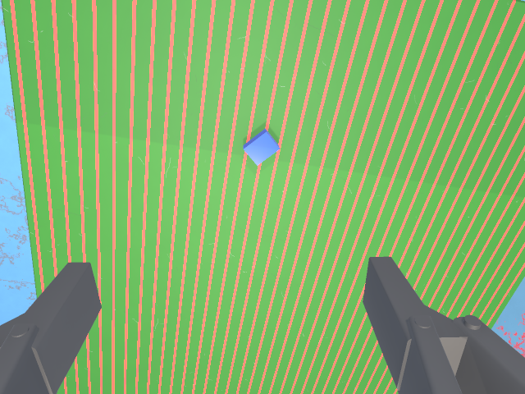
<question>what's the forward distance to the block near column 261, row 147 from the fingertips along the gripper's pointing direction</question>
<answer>About 0.287 m, forward only.</answer>
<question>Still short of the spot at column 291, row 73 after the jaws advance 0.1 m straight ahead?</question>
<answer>Yes.</answer>
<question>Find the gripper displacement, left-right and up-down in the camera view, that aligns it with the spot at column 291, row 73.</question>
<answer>The offset is 0.051 m right and 0.040 m up.</answer>
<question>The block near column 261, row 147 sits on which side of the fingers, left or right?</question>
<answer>Right, as far as I can tell.</answer>
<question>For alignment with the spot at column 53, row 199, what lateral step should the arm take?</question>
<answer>0.235 m left, more or less.</answer>
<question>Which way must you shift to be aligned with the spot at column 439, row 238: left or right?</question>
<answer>Should be right.</answer>
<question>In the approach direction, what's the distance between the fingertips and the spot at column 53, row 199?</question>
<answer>About 0.292 m, forward only.</answer>
